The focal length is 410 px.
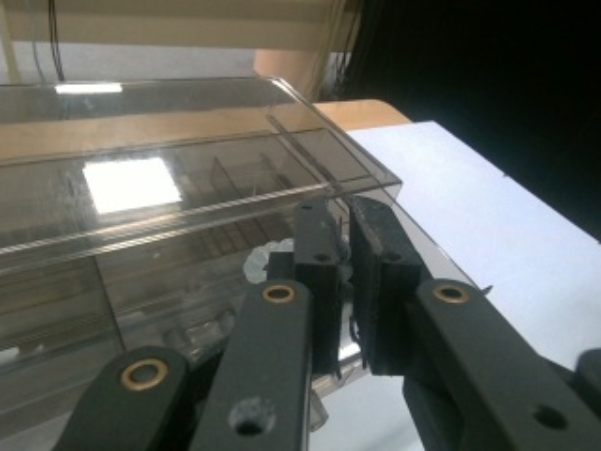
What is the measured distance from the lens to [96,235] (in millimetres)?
147

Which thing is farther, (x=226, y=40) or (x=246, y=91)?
(x=226, y=40)

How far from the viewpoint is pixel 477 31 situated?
99.4 centimetres

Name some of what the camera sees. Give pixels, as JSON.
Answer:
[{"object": "box", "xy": [134, 188]}]

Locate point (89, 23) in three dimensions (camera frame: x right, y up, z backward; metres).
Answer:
(-0.630, 0.602, -1.201)

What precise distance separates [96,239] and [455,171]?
0.417 meters

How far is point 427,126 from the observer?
1.812 feet

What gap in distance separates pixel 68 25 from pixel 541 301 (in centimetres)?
137.8

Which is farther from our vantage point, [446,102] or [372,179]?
[446,102]

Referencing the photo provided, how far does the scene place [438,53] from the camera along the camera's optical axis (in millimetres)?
1118

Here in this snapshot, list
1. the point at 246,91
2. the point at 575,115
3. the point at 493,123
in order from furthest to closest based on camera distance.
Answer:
the point at 493,123, the point at 575,115, the point at 246,91

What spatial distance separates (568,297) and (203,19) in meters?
1.395

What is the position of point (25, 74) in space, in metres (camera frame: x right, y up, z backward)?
(-0.875, 0.481, -1.278)

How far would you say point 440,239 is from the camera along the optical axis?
1.211 ft

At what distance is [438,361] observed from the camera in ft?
0.211

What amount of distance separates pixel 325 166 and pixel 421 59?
3.629 feet

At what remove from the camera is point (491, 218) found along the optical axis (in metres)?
0.414

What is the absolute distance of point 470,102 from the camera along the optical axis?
1.038 metres
